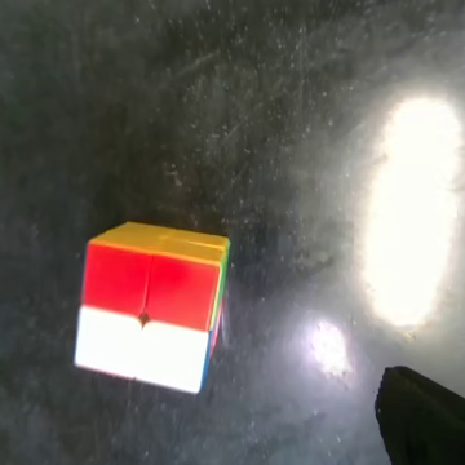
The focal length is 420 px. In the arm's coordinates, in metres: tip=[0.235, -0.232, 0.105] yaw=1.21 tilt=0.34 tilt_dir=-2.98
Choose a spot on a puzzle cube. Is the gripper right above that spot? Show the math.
Puzzle cube: at (155, 266)
Where the gripper would land: (217, 287)
Offset right in the image: about -0.025 m
Offset up in the image: about 0.007 m
Image right, in the arm's axes = (cos(yaw), sin(yaw)) = (cos(1.21), sin(1.21)) = (0.353, 0.936)
Image up, in the arm's axes = (-sin(yaw), cos(yaw)) = (-0.936, 0.353)
Move = offset right * image right + offset up * image up = -0.025 * (0.353, 0.936) + 0.007 * (-0.936, 0.353) = (-0.015, -0.021) m
Target = tip + move = (0.235, -0.232) + (-0.015, -0.021) = (0.220, -0.253) m
Distance to move = sqrt((-0.015)^2 + (-0.021)^2) = 0.026 m
Lined up (within 0.02 m)? 0.026 >= 0.02, so no
